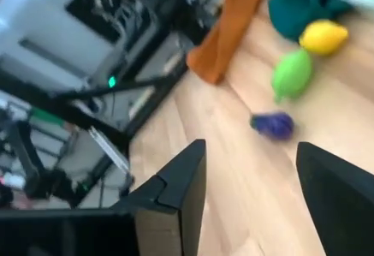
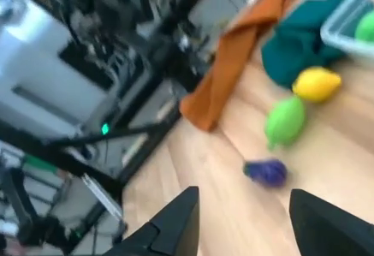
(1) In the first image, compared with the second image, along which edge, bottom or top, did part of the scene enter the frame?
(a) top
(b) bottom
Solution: b
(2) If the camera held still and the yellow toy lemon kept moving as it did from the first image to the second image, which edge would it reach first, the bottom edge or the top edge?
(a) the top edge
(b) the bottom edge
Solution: b
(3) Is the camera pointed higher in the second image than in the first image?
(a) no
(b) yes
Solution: b
